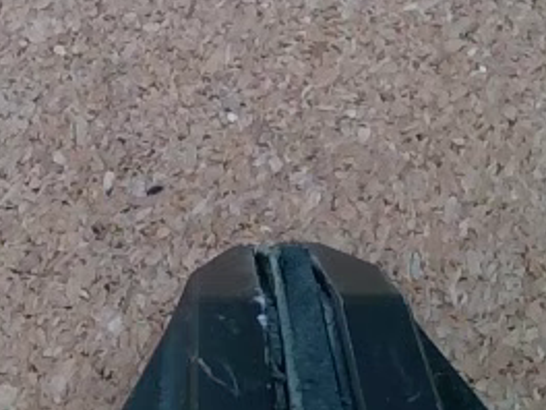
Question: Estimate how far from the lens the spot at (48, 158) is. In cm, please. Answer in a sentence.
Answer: I'd say 11.5 centimeters.

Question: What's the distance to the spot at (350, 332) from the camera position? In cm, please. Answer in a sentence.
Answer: It's about 7.4 centimeters away.

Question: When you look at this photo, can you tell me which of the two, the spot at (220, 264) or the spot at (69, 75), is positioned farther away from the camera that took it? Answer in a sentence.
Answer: The spot at (69, 75) lies farther out.

